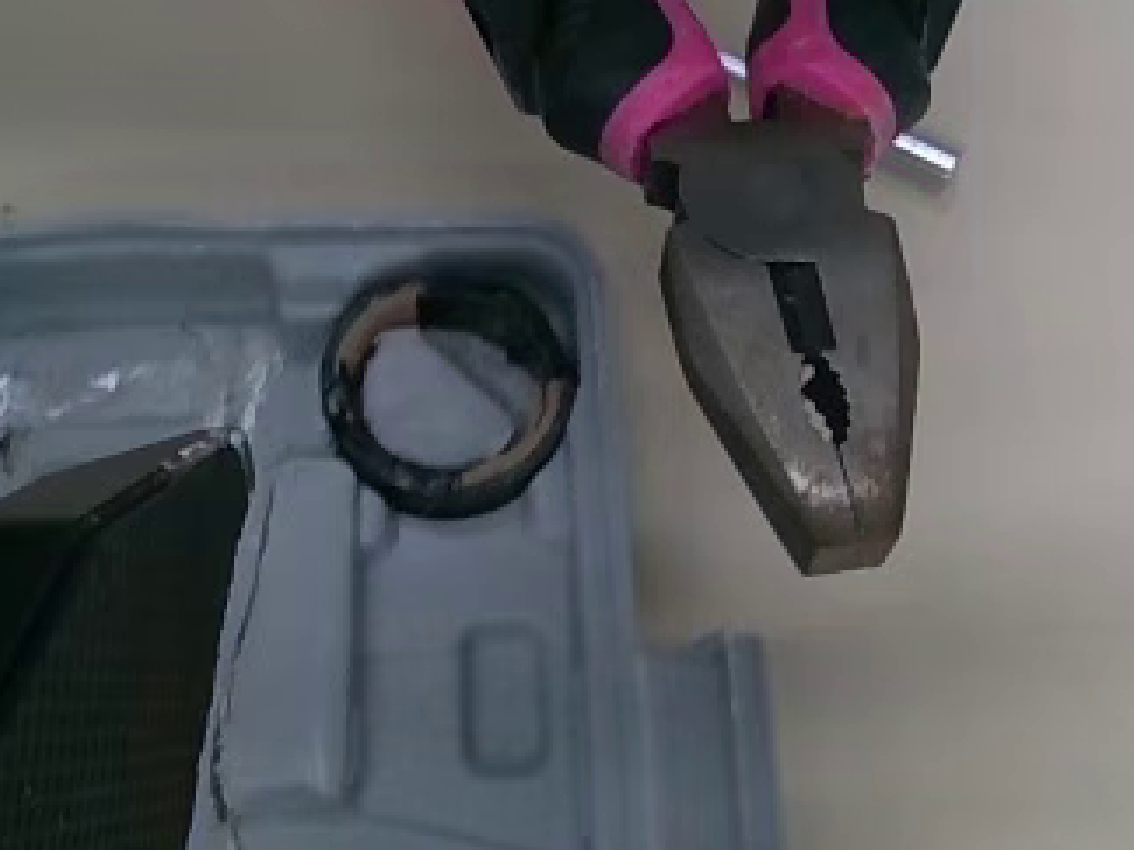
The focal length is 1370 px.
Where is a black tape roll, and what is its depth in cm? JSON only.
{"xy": [495, 313], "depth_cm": 24.4}
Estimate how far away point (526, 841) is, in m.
0.213
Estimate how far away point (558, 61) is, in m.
0.168
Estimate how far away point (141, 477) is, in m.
0.084
